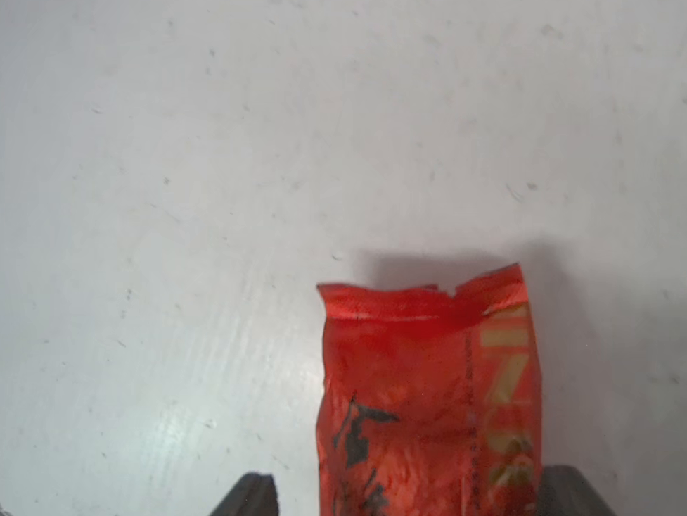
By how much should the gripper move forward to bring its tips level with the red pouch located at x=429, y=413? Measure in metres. 0.013
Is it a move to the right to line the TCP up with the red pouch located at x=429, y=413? yes
